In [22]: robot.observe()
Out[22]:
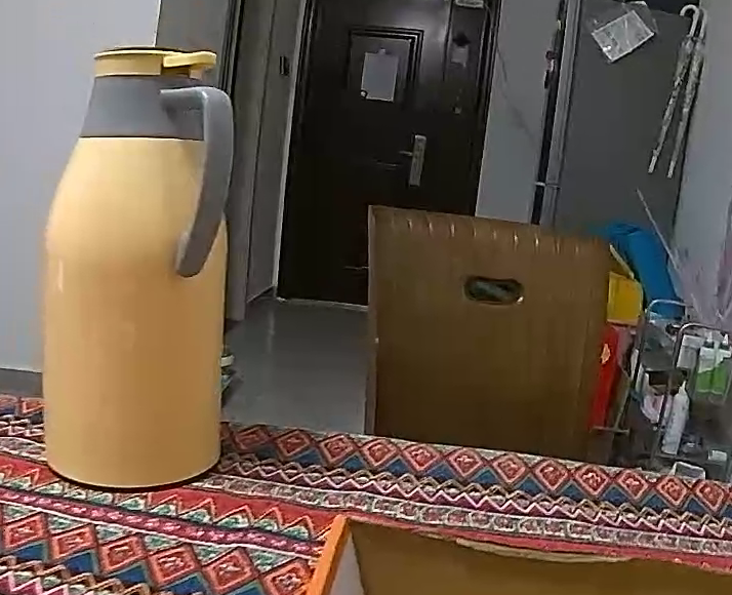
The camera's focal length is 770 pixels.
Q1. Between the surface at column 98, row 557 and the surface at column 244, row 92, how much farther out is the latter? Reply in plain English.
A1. The depth offset of the surface at column 244, row 92 relative to the surface at column 98, row 557 is 3.45 m.

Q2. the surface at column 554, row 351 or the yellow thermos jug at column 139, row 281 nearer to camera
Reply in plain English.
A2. Checking the surface at column 554, row 351 against the yellow thermos jug at column 139, row 281, the one with less depth is the yellow thermos jug at column 139, row 281.

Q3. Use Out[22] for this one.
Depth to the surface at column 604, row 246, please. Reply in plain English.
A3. Relative to the camera, the surface at column 604, row 246 sits at a depth of 1.20 m.

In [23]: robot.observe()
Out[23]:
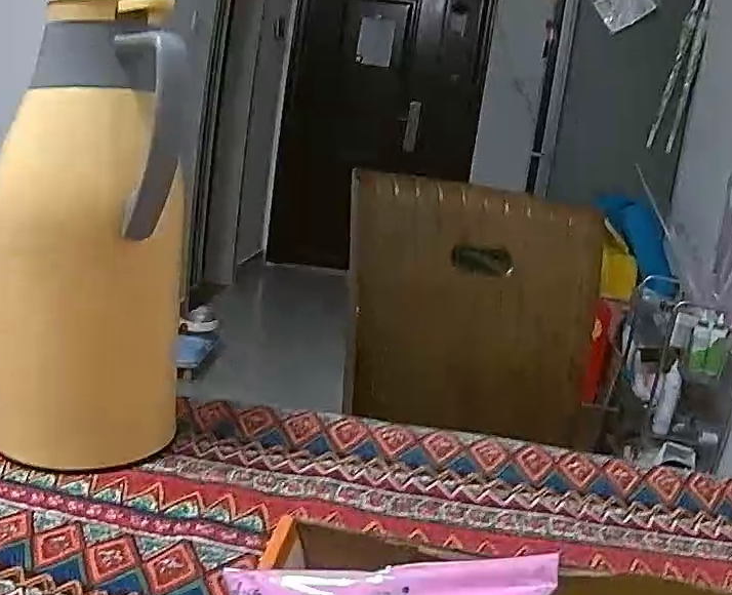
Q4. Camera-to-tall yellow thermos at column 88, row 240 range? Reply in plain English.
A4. The distance from the camera to the tall yellow thermos at column 88, row 240 is 0.45 m.

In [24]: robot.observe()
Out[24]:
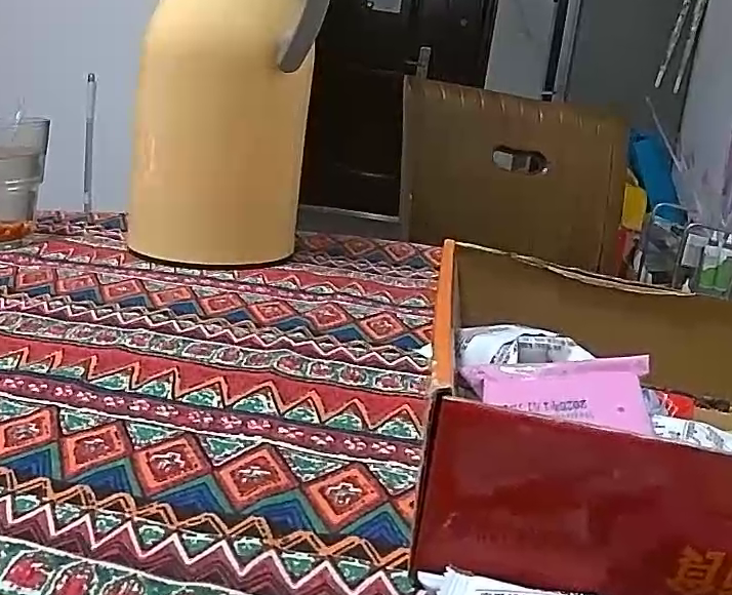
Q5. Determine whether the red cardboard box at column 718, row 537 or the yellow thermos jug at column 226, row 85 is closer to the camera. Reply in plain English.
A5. Of the red cardboard box at column 718, row 537 and the yellow thermos jug at column 226, row 85, the shallower in depth is the red cardboard box.

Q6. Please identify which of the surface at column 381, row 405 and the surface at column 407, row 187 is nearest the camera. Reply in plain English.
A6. Of the surface at column 407, row 187 and the surface at column 381, row 405, the one nearer the lens is the surface at column 381, row 405.

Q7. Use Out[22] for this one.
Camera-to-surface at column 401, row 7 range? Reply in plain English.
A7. The range from the camera to the surface at column 401, row 7 is 4.59 m.

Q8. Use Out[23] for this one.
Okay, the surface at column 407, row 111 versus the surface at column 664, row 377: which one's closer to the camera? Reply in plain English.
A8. Depth-wise, of the surface at column 407, row 111 and the surface at column 664, row 377, the nearer is the surface at column 664, row 377.

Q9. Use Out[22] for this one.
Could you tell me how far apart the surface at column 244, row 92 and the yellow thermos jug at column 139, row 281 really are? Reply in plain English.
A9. The Euclidean distance from the surface at column 244, row 92 to the yellow thermos jug at column 139, row 281 measures 3.57 m.

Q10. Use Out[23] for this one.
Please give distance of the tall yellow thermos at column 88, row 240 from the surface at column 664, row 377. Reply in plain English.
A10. The direct distance between the tall yellow thermos at column 88, row 240 and the surface at column 664, row 377 works out to 1.81 m.

